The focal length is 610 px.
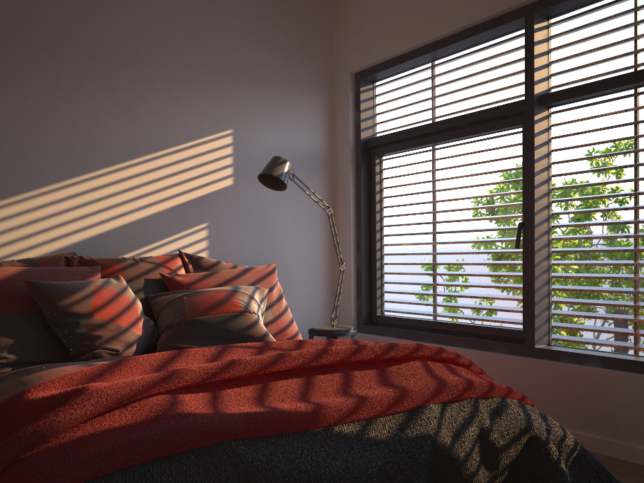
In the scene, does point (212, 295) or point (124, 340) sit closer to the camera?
point (124, 340)

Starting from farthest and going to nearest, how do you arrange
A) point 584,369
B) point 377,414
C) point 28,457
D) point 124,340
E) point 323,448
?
point 584,369 > point 124,340 > point 377,414 > point 323,448 > point 28,457

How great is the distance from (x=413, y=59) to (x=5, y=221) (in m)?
2.72

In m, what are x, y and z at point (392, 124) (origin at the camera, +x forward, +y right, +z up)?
(4.49, 0.51, 0.84)

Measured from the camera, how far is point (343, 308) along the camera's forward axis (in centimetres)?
465

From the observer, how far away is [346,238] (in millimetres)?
4633

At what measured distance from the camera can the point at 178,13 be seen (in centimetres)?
404

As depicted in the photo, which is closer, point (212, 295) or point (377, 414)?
point (377, 414)

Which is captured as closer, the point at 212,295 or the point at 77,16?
the point at 212,295

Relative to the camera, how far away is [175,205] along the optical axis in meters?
3.98

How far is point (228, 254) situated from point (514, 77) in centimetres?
212

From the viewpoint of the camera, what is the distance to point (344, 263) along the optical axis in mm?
4283

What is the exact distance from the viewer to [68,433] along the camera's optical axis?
1.67m

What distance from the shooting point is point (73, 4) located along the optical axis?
144 inches

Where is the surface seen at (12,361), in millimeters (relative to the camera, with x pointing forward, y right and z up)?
(2646, -1358, -526)

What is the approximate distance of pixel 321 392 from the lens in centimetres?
208

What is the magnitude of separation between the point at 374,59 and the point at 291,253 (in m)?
1.49

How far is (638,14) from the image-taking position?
3.07 m

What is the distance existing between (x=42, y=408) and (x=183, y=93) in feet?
8.71

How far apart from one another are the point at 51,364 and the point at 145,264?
102 cm

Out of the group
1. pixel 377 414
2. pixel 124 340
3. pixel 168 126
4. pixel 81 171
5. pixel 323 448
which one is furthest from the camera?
pixel 168 126

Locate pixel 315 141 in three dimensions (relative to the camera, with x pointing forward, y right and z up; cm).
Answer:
(465, -5, 75)

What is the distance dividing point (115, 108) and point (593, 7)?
9.00 feet
